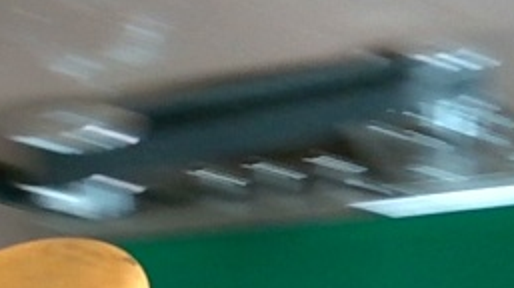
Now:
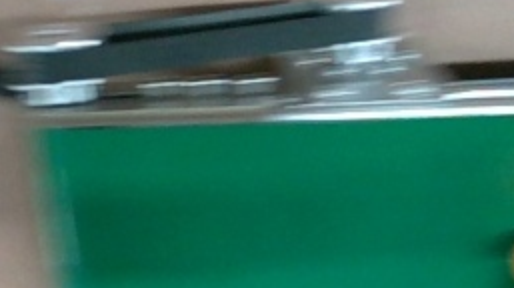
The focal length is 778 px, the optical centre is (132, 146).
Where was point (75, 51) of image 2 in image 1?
[103, 138]
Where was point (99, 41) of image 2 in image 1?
[131, 123]
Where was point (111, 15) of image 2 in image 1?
[134, 89]
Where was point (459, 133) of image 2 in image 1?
out of view
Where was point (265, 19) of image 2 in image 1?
[329, 82]
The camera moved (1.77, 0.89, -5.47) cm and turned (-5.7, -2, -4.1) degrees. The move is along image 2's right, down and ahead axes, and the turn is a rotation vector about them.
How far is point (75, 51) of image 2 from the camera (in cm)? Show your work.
Match in image 1: (103, 138)
Lens distortion: small
Corrected for the turn = (103, 138) rotated by (5.7, 2, 4.1) degrees = (134, 59)
Parallax in x = 134 − 75 = 59 px
Pixels from centre = 134 − 132 = 2 px
Depth = (focal length × move right − pixels from centre × move ahead) / parallax = (778 × 1.77 − 2 × (-5.47)) / 59 = (1377.06 − (-10.94)) / 59 = 1388 / 59 = 23.5 cm
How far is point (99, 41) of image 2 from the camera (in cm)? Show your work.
Match in image 1: (131, 123)
Lens distortion: small
Corrected for the turn = (131, 123) rotated by (5.7, 2, 4.1) degrees = (163, 46)
Parallax in x = 163 − 99 = 64 px
Pixels from centre = 163 − 132 = 31 px
Depth = (focal length × move right − pixels from centre × move ahead) / parallax = (778 × 1.77 − 31 × (-5.47)) / 64 = (1377.06 − (-169.57)) / 64 = 1546.63 / 64 = 24.2 cm
